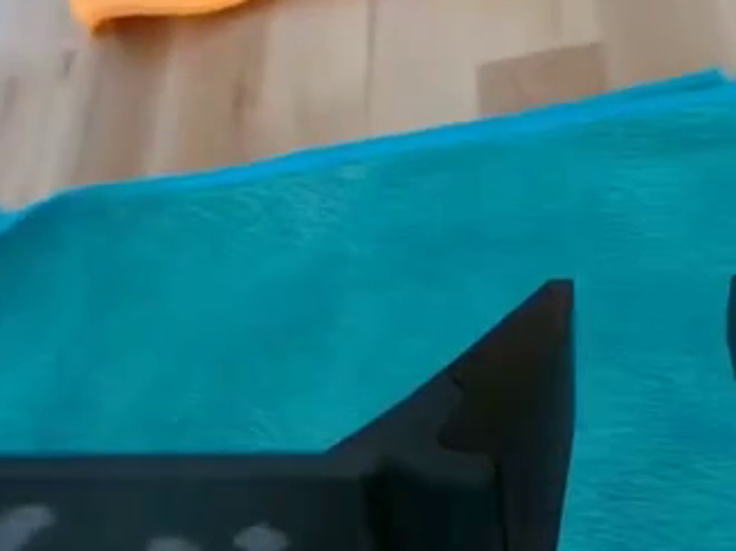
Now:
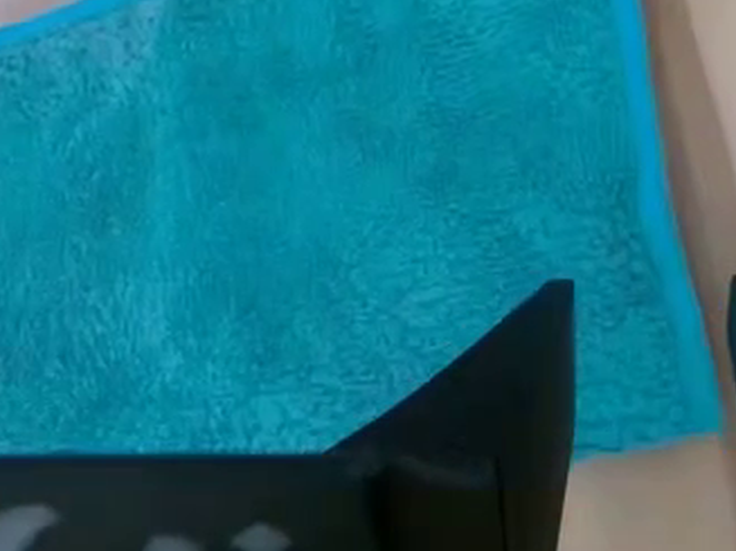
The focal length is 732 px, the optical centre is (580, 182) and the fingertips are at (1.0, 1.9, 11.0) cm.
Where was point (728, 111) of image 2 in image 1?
out of view
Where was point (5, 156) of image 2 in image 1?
[190, 281]
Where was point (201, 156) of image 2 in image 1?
[387, 299]
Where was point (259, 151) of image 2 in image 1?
[442, 300]
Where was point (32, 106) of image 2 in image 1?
[223, 242]
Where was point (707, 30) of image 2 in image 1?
out of view
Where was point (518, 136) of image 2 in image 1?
[677, 309]
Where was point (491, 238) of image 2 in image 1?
[653, 390]
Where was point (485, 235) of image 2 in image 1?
[647, 386]
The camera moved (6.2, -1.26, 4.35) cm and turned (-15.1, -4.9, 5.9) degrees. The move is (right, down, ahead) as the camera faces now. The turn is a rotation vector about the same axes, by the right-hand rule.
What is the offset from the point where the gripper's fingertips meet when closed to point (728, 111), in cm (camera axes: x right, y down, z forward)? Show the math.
In image 1: out of view, so can't triangulate
Depth ≈ 16.3 cm
Right of the camera = (x − centre x) × depth ÷ focal length = (728 − 580) × 16.3 ÷ 732 = 3.3 cm
Down from the camera = (y − centre y) × depth ÷ focal length = (111 − 182) × 16.3 ÷ 732 = -1.6 cm
From the fingertips = (right, down, depth) − fingertips = (3.3, -1.6, 16.3) − (1.0, 1.9, 11.0) = (2.3, -3.5, 5.3) cm
Between the fingers? no
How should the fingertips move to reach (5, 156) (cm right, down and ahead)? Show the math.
In image 1: (190, 281)
Lens distortion: small
Corrected for the turn = (190, 281) rotated by (15.1, 4.9, -5.9) degrees = (271, 122)
Disparity in x = 271 − 5 = 266 px
Pixels from centre = 271 − 580 = -309 px
Depth = (focal length × move right − pixels from centre × move ahead) ÷ disparity = (732 × 6.2 − (-309) × 4.35) ÷ 266 = (4538.4 − (-1344.15)) ÷ 266 = 5882.55 ÷ 266 = 22.1 cm
Right of the camera ≈ -17.6 cm
Down from the camera ≈ -0.8 cm
From the fingertips = (right, down, depth) − fingertips = (-17.6, -0.8, 22.1) − (1.0, 1.9, 11.0) = (-18.6, -2.7, 11.1) cm
Between the fingers? no
